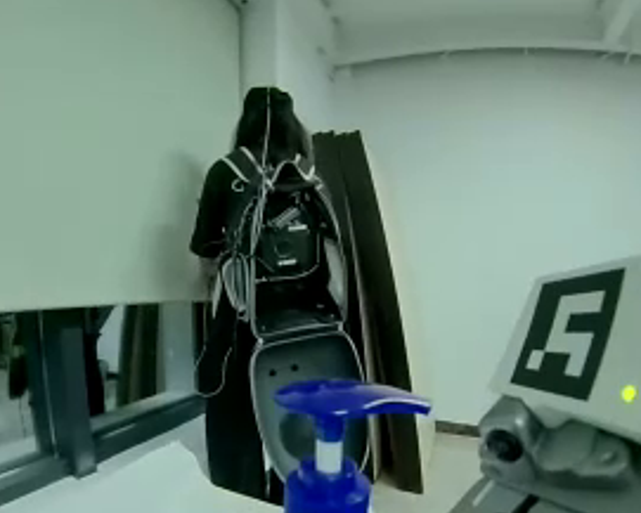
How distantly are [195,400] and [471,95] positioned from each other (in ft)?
8.21

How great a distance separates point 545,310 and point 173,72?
145.0 cm

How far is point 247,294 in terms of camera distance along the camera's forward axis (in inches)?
34.18

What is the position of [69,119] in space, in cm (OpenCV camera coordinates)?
(-65.3, -40.8, 82.3)

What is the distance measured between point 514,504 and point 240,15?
2200mm

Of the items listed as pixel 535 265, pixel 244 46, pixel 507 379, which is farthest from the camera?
pixel 535 265

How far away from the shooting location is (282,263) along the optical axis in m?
0.93

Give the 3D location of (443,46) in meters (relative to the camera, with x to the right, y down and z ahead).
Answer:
(0.838, -1.414, 2.311)

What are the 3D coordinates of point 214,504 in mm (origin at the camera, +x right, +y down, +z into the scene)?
(-87, 212, 247)

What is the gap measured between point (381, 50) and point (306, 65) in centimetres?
67.3

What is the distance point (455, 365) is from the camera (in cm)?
222.6

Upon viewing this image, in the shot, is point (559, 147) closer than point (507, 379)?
No

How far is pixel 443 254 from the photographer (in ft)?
7.63

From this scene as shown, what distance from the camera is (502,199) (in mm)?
2245

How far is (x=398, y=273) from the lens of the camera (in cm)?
174.3

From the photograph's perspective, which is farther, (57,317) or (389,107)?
(389,107)

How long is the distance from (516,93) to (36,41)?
2.56 m

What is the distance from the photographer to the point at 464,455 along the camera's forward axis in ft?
6.14

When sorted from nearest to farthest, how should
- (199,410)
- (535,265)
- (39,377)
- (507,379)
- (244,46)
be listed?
(507,379) → (39,377) → (199,410) → (244,46) → (535,265)

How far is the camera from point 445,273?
2.31m

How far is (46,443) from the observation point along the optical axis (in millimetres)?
820

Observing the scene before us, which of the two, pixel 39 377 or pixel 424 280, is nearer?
pixel 39 377

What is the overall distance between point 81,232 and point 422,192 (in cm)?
206.2
